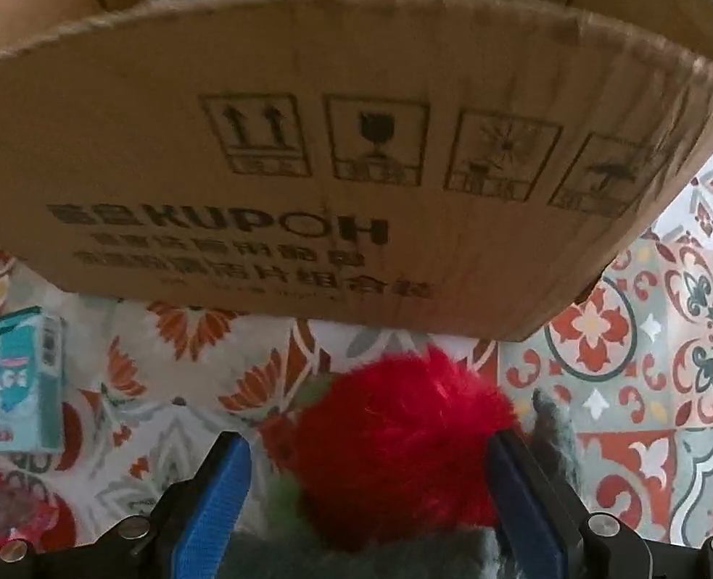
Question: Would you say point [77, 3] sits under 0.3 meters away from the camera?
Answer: yes

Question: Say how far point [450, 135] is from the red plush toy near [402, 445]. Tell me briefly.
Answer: About 0.08 meters apart.

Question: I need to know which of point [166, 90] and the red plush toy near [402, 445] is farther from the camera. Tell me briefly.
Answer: The red plush toy near [402, 445], by depth.

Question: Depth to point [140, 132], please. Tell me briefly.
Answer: 0.08 meters.

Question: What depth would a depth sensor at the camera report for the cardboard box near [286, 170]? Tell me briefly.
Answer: Around 0.09 meters.

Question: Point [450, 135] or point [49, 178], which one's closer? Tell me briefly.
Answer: Should be point [450, 135].

